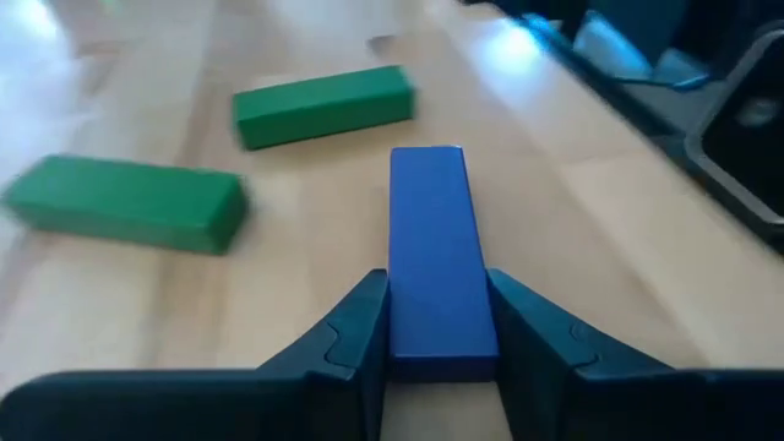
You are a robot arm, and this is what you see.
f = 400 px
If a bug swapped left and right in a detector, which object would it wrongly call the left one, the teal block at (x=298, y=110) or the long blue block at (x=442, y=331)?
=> The long blue block.
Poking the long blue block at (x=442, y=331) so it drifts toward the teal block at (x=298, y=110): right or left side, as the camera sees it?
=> Right.
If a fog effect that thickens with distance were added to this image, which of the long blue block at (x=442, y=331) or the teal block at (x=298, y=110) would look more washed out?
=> The teal block.
